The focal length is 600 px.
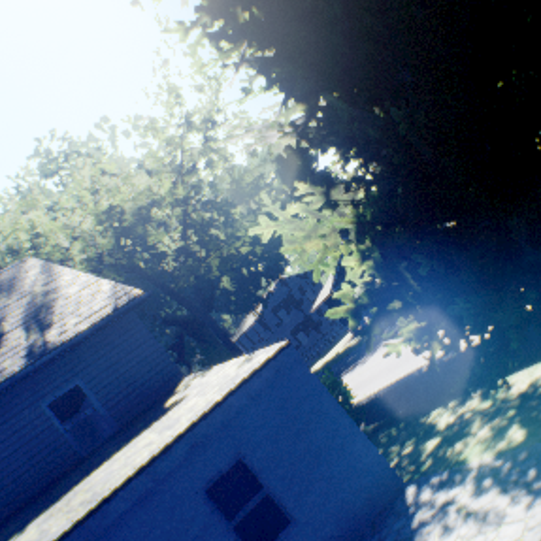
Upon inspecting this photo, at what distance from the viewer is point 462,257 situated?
316 inches

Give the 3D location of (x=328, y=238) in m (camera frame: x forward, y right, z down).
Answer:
(9.71, 0.99, -0.53)

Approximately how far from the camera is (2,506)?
13483 mm

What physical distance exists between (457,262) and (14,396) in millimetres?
10961

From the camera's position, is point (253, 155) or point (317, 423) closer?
point (317, 423)

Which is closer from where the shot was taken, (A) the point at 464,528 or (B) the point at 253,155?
(A) the point at 464,528

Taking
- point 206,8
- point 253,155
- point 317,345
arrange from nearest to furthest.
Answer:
point 206,8, point 253,155, point 317,345

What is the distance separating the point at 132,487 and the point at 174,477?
671mm

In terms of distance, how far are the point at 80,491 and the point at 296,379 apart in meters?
4.24

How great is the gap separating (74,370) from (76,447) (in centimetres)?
183

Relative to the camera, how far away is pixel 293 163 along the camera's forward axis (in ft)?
172

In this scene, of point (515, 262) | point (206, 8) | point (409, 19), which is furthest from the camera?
point (206, 8)

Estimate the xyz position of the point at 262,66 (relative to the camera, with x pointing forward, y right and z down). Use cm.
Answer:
(911, -8, -310)

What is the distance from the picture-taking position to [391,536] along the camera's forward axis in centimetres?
968

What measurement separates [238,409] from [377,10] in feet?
22.9

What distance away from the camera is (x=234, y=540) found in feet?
32.7

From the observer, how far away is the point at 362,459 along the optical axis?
11.4 meters

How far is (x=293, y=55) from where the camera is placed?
30.4ft

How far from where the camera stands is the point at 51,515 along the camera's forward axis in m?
10.6

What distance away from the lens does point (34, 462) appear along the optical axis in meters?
14.0

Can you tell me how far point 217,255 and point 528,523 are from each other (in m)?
19.8

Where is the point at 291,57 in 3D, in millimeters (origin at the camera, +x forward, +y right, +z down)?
(9270, 359, -3315)

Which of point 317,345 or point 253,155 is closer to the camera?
point 253,155
